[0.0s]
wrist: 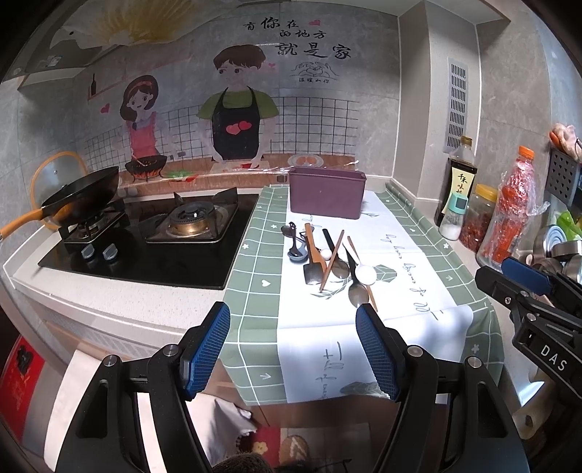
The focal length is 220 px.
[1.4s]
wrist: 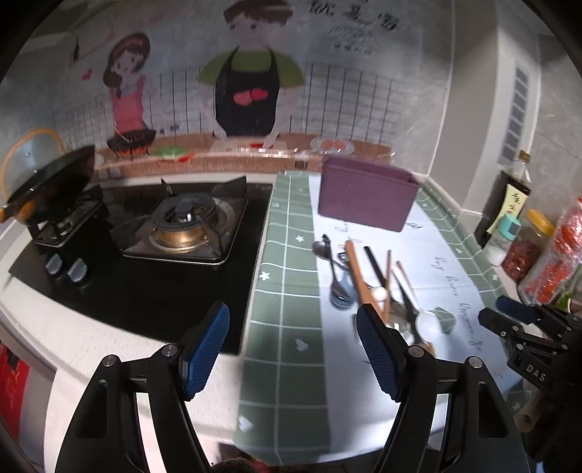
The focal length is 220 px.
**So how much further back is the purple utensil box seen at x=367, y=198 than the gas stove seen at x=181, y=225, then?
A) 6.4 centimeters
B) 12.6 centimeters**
A) 6.4 centimeters

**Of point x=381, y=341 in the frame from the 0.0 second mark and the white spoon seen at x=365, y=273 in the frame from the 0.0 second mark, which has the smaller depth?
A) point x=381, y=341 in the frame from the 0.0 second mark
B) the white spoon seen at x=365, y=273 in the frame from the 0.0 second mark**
A) point x=381, y=341 in the frame from the 0.0 second mark

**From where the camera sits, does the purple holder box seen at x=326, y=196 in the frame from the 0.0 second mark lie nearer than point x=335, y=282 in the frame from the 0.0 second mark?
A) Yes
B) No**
B) No

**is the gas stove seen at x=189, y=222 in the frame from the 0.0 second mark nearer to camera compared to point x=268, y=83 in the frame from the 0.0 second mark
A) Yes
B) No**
A) Yes

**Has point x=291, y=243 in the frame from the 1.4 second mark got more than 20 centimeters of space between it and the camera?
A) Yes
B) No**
A) Yes

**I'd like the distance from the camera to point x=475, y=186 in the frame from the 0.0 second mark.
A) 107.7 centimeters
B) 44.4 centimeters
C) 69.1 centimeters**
B) 44.4 centimeters

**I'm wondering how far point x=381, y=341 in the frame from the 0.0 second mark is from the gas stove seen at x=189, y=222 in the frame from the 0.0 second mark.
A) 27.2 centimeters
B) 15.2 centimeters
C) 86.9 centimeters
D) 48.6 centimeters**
D) 48.6 centimeters

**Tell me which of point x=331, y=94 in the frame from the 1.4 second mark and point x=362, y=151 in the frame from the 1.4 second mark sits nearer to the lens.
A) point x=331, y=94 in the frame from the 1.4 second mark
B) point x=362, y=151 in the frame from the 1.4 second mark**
A) point x=331, y=94 in the frame from the 1.4 second mark

